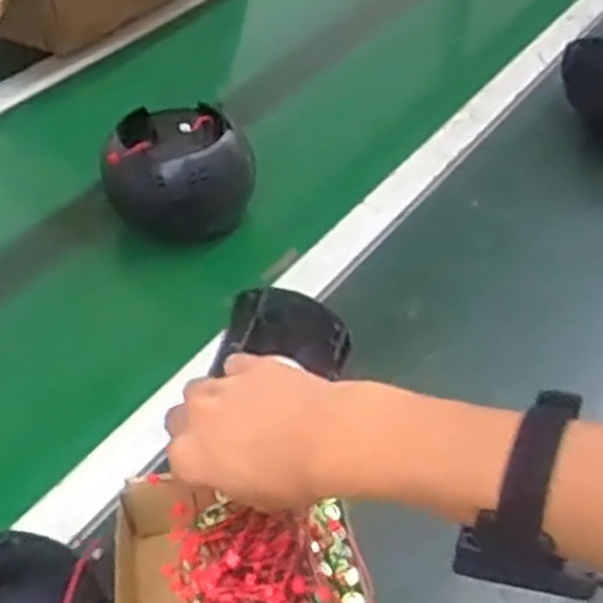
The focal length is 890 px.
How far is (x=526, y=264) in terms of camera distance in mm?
795

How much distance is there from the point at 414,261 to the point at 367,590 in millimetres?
357

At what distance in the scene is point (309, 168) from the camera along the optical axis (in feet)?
6.280

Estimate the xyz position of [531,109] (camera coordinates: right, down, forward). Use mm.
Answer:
(238, -198, 917)

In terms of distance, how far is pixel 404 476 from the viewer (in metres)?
0.398

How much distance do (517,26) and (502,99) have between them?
3.035ft

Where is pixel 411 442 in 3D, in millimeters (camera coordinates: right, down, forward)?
(50, 63, 394)

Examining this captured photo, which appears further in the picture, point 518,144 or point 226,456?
point 518,144

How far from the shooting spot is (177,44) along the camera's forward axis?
1169 millimetres

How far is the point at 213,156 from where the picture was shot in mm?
761

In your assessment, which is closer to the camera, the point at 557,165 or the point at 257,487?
the point at 257,487

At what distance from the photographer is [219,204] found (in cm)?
77.7

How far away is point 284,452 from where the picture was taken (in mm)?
430

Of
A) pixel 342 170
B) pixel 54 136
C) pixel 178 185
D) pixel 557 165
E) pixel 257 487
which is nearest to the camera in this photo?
pixel 257 487

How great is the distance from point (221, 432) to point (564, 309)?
42.6 cm

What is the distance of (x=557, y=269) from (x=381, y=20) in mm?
1119

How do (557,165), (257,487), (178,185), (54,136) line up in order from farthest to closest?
(54,136)
(557,165)
(178,185)
(257,487)

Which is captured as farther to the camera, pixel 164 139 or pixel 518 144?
pixel 518 144

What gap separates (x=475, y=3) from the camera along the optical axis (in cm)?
181.8

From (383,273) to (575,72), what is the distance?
341 millimetres

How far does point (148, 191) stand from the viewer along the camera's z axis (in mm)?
759

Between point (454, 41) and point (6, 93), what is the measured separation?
1136 mm

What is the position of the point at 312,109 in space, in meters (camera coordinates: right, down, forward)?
(0.025, -0.401, 1.878)
